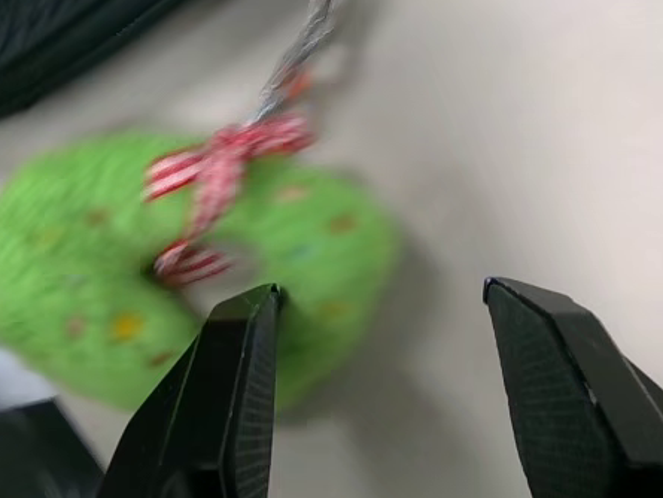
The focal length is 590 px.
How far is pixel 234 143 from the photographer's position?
0.357 ft

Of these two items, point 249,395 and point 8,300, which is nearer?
point 249,395

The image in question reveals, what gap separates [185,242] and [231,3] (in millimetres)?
71

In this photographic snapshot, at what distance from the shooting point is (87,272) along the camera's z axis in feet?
0.352

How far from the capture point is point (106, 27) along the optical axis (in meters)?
0.131

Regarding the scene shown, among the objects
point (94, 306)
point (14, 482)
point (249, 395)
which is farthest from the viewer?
point (14, 482)

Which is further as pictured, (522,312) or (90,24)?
(90,24)

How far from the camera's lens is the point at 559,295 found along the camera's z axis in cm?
9.2

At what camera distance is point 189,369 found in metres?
0.073

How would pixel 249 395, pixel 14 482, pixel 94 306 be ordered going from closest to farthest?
pixel 249 395 → pixel 94 306 → pixel 14 482

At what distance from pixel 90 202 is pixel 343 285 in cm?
5.1

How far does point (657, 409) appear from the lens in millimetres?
67

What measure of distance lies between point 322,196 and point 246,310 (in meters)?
0.034

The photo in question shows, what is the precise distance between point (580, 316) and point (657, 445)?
2.0 centimetres

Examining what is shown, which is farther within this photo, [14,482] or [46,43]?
[14,482]

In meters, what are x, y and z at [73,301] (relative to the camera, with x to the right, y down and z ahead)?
(-0.047, 0.010, 0.105)

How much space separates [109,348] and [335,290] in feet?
0.138

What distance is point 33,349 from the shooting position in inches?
4.23

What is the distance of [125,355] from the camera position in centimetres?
10.4

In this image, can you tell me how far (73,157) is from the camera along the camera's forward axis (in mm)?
117

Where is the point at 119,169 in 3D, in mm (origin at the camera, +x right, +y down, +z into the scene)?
(-41, -16, 113)

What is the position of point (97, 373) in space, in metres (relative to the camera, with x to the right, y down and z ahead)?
(-0.042, 0.023, 0.105)

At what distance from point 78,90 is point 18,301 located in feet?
0.205
